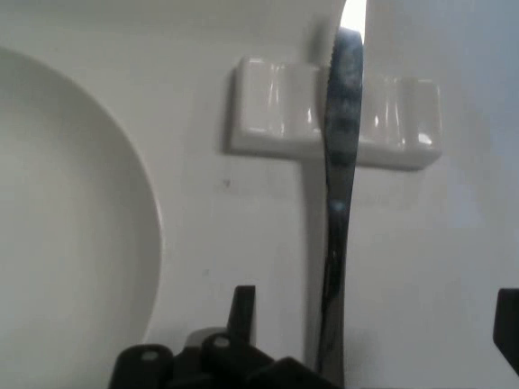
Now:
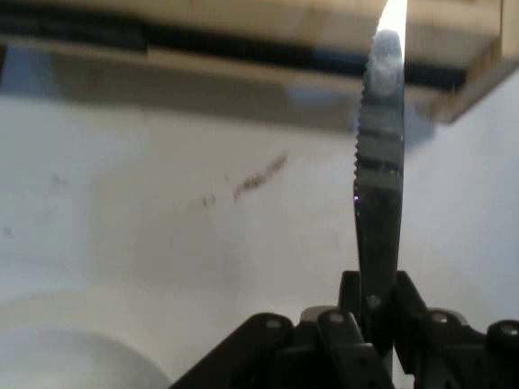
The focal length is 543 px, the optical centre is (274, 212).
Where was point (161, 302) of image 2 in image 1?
[101, 53]
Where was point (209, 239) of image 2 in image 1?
out of view
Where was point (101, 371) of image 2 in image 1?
[20, 125]
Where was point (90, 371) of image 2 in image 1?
[5, 124]
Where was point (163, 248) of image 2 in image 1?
out of view
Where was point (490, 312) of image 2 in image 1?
[510, 85]
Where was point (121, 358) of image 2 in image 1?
[46, 105]
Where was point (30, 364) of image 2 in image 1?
out of view
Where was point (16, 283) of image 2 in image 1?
out of view
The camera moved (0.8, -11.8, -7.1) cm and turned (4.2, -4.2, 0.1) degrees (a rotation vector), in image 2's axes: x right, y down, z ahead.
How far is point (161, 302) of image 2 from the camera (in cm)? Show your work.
Same point in image 1: (101, 53)
Lens distortion: small
Corrected for the turn = (101, 53) rotated by (-4.2, 4.2, -0.1) degrees = (146, 98)
Parallax in y = 98 - 302 = -204 px
Pixels from centre = 98 - 212 = -114 px
Depth = (focal length * move down - pixels from centre * move ahead) / parallax = (543 * (-11.8) - (-114) * (-7.1)) / (-204) = (-6407.4 - 809.4) / (-204) = -7216.8 / (-204) = 35.4 cm
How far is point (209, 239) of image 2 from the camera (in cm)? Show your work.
Same point in image 1: out of view, so can't triangulate
Estimated depth ≈ 36.6 cm
